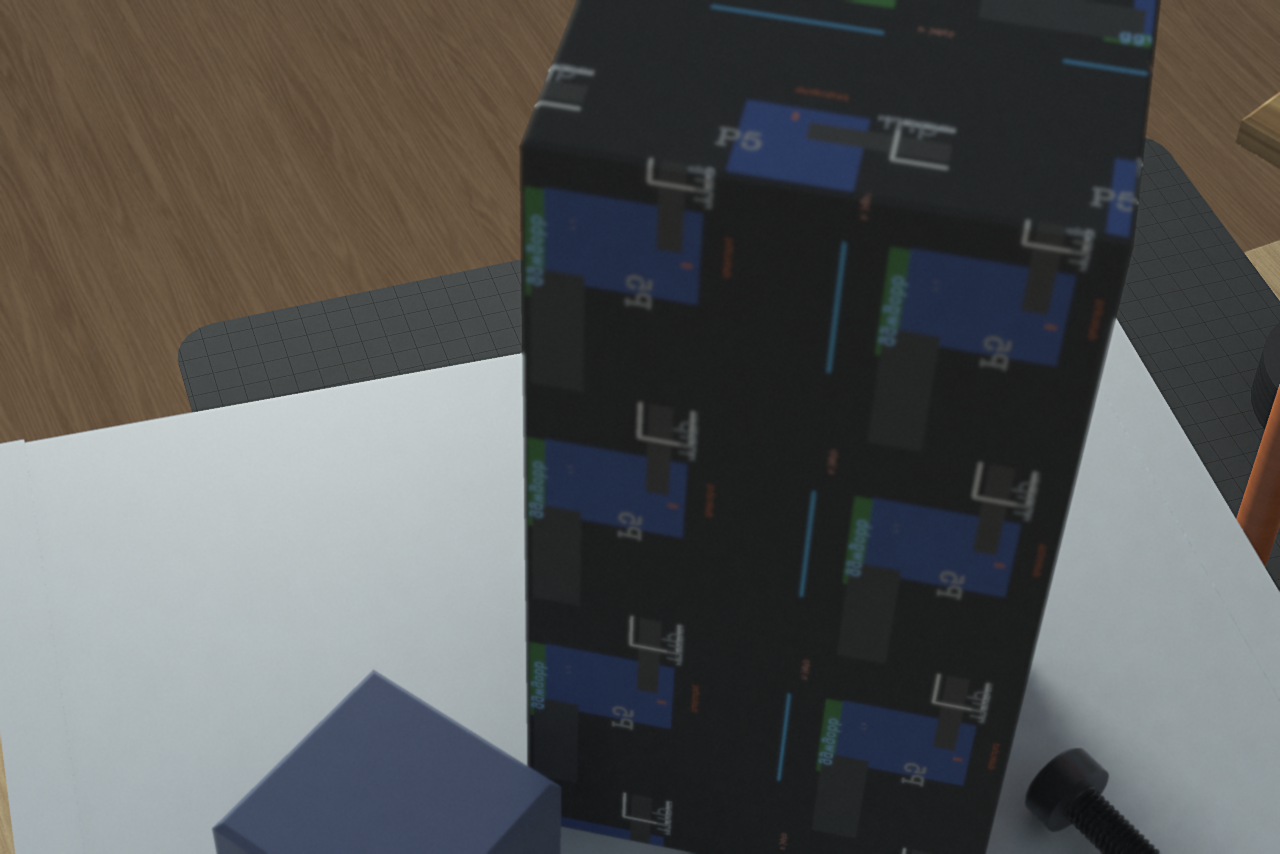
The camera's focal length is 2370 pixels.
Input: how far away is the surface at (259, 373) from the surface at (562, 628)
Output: About 404 millimeters
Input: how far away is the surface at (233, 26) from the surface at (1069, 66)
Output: About 2080 millimeters
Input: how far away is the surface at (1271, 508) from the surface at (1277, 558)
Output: About 182 millimeters
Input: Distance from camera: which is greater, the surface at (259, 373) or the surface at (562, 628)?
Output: The surface at (259, 373)
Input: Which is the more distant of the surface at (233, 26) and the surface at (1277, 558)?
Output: The surface at (233, 26)
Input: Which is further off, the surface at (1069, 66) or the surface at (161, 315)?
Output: The surface at (161, 315)
